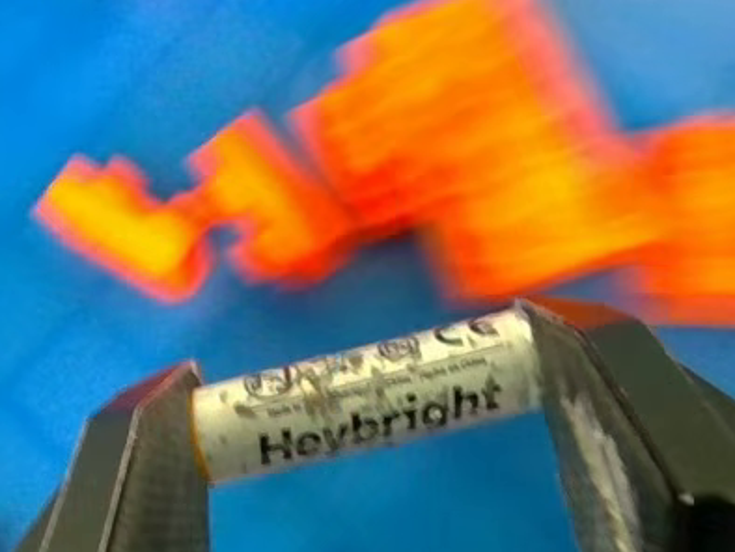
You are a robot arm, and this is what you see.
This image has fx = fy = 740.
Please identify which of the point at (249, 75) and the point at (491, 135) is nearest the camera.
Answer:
The point at (491, 135)
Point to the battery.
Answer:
(366, 394)
